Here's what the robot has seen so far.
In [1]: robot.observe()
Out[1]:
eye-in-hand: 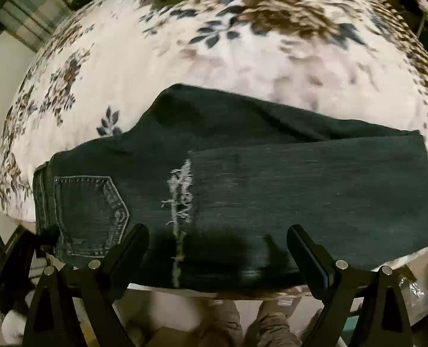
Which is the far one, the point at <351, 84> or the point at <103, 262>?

point at <351, 84>

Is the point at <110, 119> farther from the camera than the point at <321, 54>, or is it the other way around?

point at <110, 119>

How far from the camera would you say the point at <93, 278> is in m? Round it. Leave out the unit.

0.06

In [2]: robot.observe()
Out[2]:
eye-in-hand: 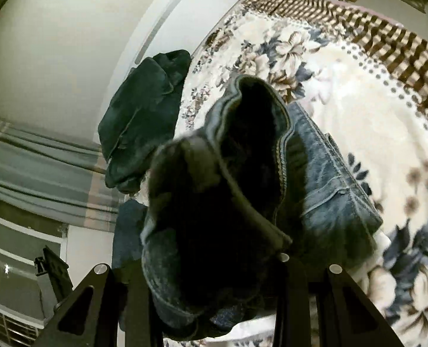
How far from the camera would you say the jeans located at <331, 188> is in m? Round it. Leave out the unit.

0.11

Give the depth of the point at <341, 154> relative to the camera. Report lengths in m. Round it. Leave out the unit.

0.11

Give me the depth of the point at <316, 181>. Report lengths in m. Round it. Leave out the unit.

0.12

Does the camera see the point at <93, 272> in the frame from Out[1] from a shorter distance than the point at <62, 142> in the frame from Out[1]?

yes

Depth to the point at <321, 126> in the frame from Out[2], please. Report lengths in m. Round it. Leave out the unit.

0.13

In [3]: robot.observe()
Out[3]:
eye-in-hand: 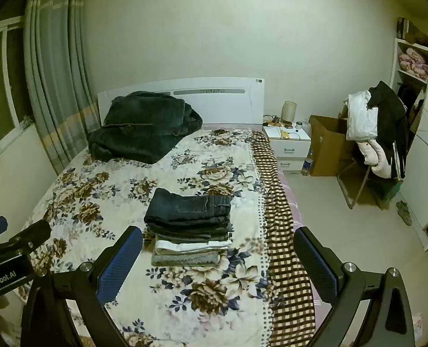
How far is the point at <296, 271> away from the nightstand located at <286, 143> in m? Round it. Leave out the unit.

1.21

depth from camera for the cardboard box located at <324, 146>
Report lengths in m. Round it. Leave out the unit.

1.51

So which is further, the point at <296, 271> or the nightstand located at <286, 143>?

nightstand located at <286, 143>

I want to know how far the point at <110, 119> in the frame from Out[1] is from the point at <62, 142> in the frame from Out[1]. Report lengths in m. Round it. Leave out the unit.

0.13

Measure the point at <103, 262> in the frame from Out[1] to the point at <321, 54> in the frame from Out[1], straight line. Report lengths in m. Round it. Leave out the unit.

0.30

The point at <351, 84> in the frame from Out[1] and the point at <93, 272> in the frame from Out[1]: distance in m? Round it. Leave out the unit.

0.30

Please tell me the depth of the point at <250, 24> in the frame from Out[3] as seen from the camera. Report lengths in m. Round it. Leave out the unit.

1.20

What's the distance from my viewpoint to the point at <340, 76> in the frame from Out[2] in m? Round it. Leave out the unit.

0.11

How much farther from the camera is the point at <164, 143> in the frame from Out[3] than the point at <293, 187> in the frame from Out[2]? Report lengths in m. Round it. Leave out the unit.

1.16

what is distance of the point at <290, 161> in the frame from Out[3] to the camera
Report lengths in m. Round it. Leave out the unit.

1.68

